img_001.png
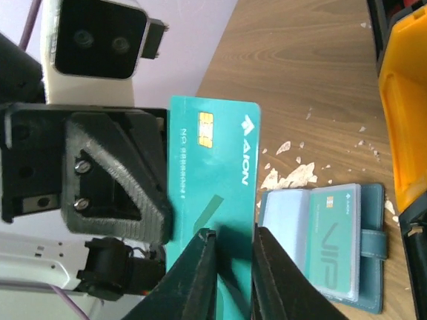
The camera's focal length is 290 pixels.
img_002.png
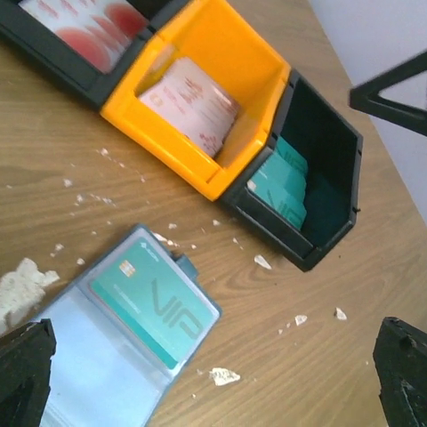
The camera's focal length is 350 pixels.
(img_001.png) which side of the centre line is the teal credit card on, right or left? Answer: right
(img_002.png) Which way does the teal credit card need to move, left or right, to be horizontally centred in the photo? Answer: right
